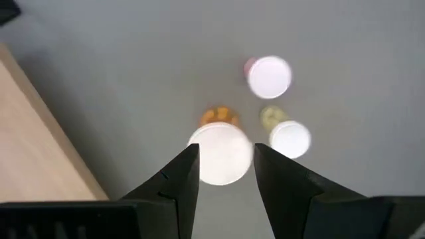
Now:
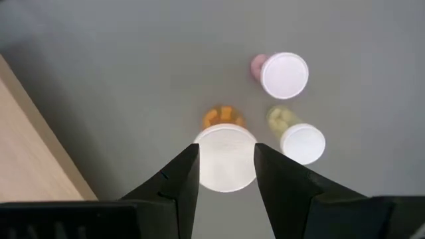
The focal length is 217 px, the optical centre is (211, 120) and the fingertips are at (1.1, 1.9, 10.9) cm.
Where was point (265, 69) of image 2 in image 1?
[251, 72]
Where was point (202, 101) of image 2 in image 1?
[200, 102]
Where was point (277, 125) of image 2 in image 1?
[270, 123]
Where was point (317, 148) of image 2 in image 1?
[304, 143]
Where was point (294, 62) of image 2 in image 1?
[278, 65]
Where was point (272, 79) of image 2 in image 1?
[258, 81]
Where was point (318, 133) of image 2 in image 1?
[304, 129]
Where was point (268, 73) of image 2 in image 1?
[254, 75]
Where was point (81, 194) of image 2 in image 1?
[92, 192]
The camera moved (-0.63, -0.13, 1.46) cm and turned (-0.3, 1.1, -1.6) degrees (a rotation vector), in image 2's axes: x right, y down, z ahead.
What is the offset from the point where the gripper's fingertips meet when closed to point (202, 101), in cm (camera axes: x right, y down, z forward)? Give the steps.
Match in image 1: (200, 102)
Lens distortion: small
With the camera's turn undone = (200, 102) rotated by (0.3, -1.1, 1.6) degrees = (196, 100)
Parallax in x = 196 - 202 = -6 px, too small to triangulate
Depth by eye ~ 19.1 cm
Right of the camera = (x - centre x) * depth / focal length = (202 - 211) * 19.1 / 217 = -0.8 cm
Down from the camera = (y - centre y) * depth / focal length = (101 - 120) * 19.1 / 217 = -1.7 cm
Offset = (right, down, depth) - fingertips = (-0.8, -1.7, 19.1) - (1.1, 1.9, 10.9) = (-1.9, -3.6, 8.2) cm
If I closed now, would that point be between the fingertips? no
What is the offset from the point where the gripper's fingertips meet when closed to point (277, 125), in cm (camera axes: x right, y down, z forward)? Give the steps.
Match in image 1: (270, 123)
Lens distortion: small
With the camera's turn undone = (270, 123) rotated by (0.3, -1.1, 1.6) degrees = (265, 123)
Parallax in x = 265 - 277 = -12 px
Pixels from centre = 265 - 211 = 54 px
Depth = (focal length * move right - pixels from centre * move ahead) / parallax = (217 * (-0.63) - 54 * 1.46) / (-12) = (-136.71 - 78.84) / (-12) = -215.55 / (-12) = 18.0 cm
Right of the camera = (x - centre x) * depth / focal length = (277 - 211) * 18.0 / 217 = 5.5 cm
Down from the camera = (y - centre y) * depth / focal length = (125 - 120) * 18.0 / 217 = 0.4 cm
Offset = (right, down, depth) - fingertips = (5.5, 0.4, 18.0) - (1.1, 1.9, 10.9) = (4.4, -1.5, 7.1) cm
If I closed now, would that point be between the fingertips? no
